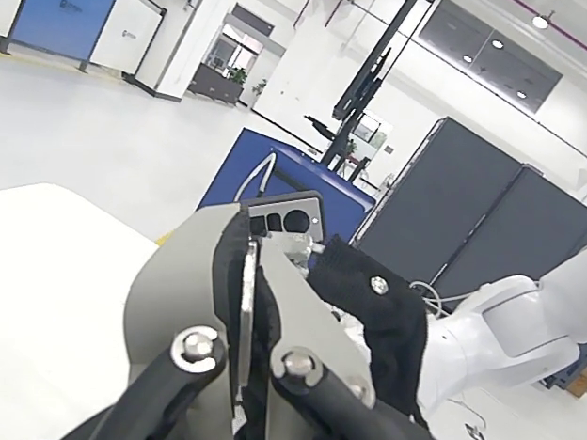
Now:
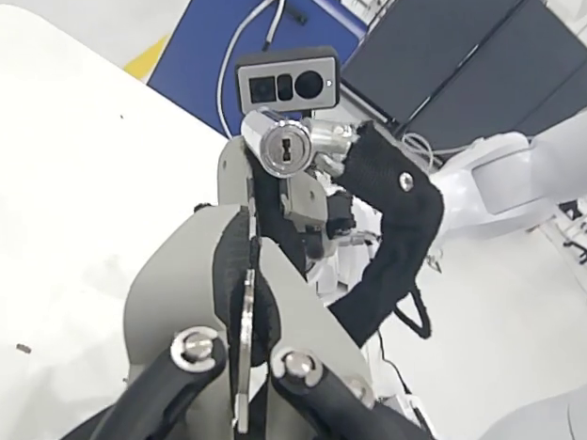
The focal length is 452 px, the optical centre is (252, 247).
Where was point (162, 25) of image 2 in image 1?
[190, 208]
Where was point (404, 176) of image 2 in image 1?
[377, 280]
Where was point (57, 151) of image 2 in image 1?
[73, 303]
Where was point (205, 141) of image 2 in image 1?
hidden
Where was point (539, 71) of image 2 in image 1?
[550, 235]
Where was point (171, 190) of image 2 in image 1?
hidden
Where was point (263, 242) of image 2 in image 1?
moved
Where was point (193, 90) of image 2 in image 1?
hidden
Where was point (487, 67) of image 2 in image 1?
[498, 234]
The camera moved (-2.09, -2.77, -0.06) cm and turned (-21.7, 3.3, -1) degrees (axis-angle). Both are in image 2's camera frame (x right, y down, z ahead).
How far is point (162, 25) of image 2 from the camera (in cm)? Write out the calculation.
Same point in image 1: (190, 208)
Lens distortion: small
With the camera's turn undone = (190, 208) rotated by (21.7, -3.3, 1) degrees = (157, 17)
Disparity in y = 17 - 25 = -8 px, too small to triangulate
Estimated depth ≈ 281.5 cm
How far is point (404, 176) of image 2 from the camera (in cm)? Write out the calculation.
Same point in image 1: (377, 280)
Lens distortion: small
With the camera's turn undone = (377, 280) rotated by (21.7, -3.3, 1) degrees = (355, 107)
Disparity in y = 107 - 176 = -69 px
Pixels from centre = 107 - 247 = -140 px
Depth = (focal length * move down - pixels from centre * move ahead) / disparity = (452 * (-2.77) - (-140) * (-0.06)) / (-69) = (-1252.04 - 8.4) / (-69) = -1260.44 / (-69) = 18.3 cm
